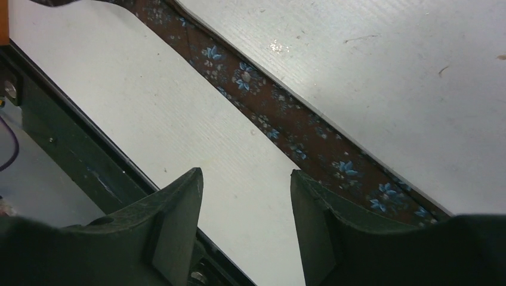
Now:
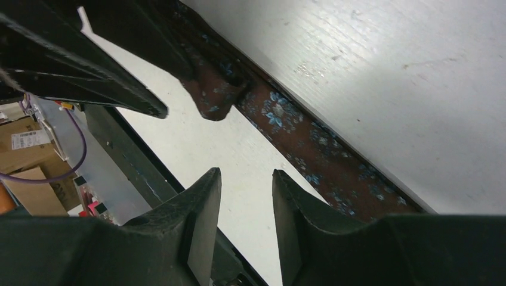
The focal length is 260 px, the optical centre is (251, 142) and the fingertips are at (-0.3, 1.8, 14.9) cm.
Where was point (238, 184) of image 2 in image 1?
[208, 158]
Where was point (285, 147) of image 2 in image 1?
[251, 108]
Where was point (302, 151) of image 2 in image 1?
[265, 108]
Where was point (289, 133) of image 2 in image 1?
[255, 94]
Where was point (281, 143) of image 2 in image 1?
[247, 105]
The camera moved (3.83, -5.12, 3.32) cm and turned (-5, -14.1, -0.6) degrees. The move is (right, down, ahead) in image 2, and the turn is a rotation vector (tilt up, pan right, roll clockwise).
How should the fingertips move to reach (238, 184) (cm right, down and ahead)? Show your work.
Match in image 1: (208, 158)
Lens distortion: small
With the camera's turn undone = (208, 158) rotated by (5, 14.1, 0.6) degrees = (272, 135)
Shift in y = 135 - 184 = -49 px
Pixels from centre = 135 - 142 = -7 px
Depth = (focal length × move down - pixels from centre × move ahead) / shift = (260 × (-5.12) - (-7) × 3.32) / (-49) = (-1331.2 - (-23.24)) / (-49) = -1307.96 / (-49) = 26.7 cm
Right of the camera = (x - centre x) × depth / focal length = (238 - 251) × 26.7 / 260 = -1.3 cm
Down from the camera = (y - centre y) × depth / focal length = (184 - 142) × 26.7 / 260 = 4.3 cm
From the fingertips = (right, down, depth) - fingertips = (-1.3, 4.3, 26.7) - (-0.3, 1.8, 14.9) = (-1.0, 2.5, 11.8) cm
Between the fingers? no
